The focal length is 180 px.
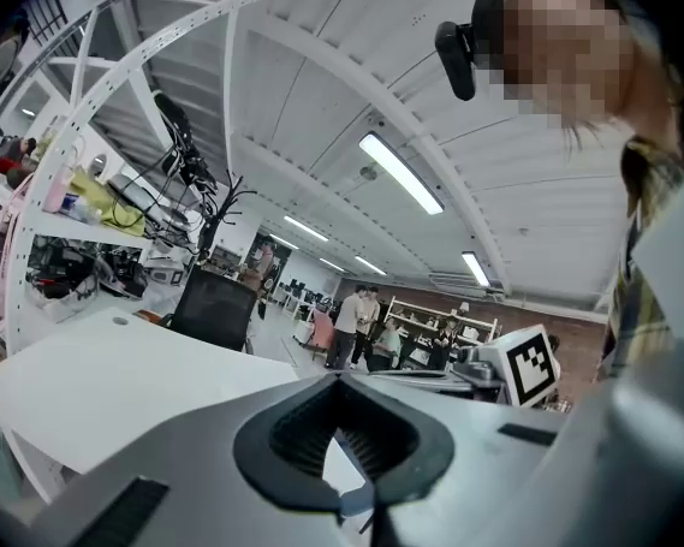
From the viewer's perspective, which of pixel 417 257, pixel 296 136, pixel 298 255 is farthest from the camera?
pixel 298 255

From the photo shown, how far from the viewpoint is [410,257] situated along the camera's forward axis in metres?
4.129

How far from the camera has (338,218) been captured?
12.673ft

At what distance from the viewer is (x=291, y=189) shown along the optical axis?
3368mm

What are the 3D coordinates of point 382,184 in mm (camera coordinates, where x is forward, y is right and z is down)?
(2462, 589, -1275)

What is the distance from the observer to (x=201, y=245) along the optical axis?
117.0 centimetres

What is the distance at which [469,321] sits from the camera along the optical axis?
11.657ft

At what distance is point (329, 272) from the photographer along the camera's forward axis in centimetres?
530.6

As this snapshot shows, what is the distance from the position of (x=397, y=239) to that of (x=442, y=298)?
6.745ft

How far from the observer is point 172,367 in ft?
1.185

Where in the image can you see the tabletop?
(102, 378)

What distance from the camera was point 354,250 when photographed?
15.316 ft

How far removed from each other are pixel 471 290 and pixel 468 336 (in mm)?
1074

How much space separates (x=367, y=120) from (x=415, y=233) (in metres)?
2.239

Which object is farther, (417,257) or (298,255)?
(298,255)

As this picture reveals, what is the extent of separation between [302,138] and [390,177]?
49.87 inches

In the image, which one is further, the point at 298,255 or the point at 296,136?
the point at 298,255

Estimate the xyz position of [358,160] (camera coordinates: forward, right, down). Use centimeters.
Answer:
(218.3, 22.9, -147.6)
